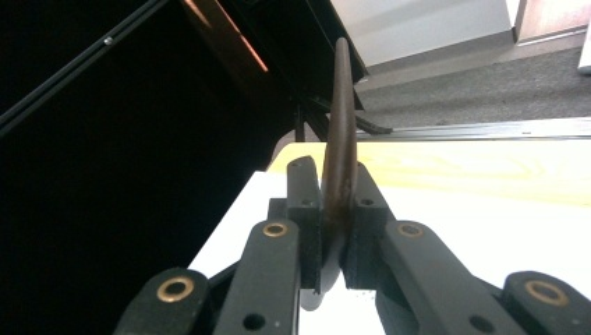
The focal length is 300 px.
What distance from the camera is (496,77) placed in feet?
4.170

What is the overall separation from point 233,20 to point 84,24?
1.803 ft

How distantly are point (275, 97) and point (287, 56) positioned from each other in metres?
0.201

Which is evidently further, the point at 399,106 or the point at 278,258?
the point at 399,106

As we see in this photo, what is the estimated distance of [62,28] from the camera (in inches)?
35.26

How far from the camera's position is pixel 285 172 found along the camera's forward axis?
0.579 meters

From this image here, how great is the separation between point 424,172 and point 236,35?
1157 millimetres

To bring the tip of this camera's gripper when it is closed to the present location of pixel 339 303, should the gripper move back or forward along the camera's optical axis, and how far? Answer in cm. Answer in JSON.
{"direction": "forward", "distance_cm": 21.6}

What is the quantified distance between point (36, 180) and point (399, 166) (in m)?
1.004

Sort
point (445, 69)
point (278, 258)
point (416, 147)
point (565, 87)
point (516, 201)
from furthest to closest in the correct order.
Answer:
point (445, 69)
point (565, 87)
point (416, 147)
point (516, 201)
point (278, 258)

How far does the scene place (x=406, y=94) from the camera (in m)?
1.528

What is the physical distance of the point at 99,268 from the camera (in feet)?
3.250

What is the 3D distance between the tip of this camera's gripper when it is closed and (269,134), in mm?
1367

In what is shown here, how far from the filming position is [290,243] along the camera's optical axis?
0.219 ft

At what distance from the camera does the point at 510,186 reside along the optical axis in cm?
32.8

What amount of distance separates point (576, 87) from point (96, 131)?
162.3 cm

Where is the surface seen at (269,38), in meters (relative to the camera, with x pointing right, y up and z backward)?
(-0.111, 0.564, -1.327)

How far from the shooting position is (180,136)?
3.832 feet

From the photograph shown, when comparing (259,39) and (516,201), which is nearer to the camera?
(516,201)

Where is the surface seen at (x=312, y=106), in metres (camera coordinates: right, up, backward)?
(0.090, 0.299, -1.510)

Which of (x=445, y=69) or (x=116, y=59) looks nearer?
(x=116, y=59)

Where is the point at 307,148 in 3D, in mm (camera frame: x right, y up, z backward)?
(25, 36, -603)

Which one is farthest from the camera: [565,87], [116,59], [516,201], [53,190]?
[565,87]

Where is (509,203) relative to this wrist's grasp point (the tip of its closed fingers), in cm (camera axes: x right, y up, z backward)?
(20.4, -2.9, -18.6)

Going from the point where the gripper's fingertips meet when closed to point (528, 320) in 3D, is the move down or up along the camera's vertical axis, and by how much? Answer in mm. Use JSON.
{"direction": "down", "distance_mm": 19}

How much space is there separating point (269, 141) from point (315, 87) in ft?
1.119

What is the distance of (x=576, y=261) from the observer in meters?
0.241
